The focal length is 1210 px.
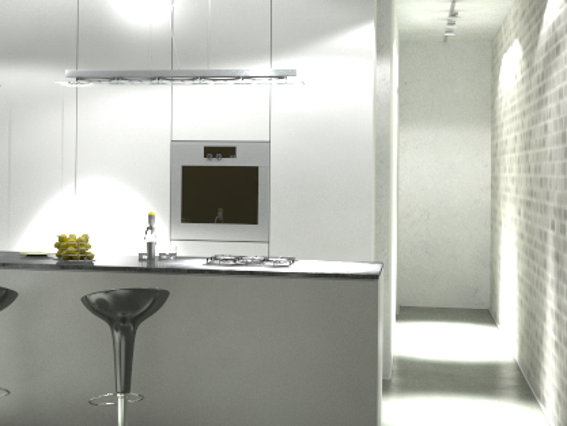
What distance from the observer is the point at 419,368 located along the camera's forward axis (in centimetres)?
967

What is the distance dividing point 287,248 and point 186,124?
1.11 metres

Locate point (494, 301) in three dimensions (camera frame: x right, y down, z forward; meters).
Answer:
(2.19, 0.92, 13.22)

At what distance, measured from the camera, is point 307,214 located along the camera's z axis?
842 centimetres

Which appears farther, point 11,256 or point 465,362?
point 465,362

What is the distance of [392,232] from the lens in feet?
33.5

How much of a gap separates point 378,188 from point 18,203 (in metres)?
2.64

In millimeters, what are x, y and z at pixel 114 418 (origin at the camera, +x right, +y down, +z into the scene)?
(-931, 1134, 6664)

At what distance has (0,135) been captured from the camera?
8.64m

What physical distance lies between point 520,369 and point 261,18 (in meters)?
3.48

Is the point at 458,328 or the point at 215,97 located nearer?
the point at 215,97

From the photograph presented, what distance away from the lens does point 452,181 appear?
45.8 feet

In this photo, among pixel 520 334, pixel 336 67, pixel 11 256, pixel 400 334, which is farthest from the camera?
pixel 400 334

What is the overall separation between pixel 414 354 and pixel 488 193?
3993 mm

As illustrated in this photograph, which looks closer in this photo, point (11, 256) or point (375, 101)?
point (11, 256)

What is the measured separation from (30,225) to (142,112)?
1.16 meters

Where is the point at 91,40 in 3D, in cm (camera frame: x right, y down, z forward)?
(-137, -124, 854)

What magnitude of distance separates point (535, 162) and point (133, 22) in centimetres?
300

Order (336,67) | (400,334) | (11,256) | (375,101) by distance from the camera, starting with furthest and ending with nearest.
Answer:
(400,334) → (375,101) → (336,67) → (11,256)

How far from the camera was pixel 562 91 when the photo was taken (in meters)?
7.19

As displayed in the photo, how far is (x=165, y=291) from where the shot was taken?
6083mm

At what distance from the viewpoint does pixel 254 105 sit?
27.7 ft

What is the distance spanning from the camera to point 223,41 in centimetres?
844
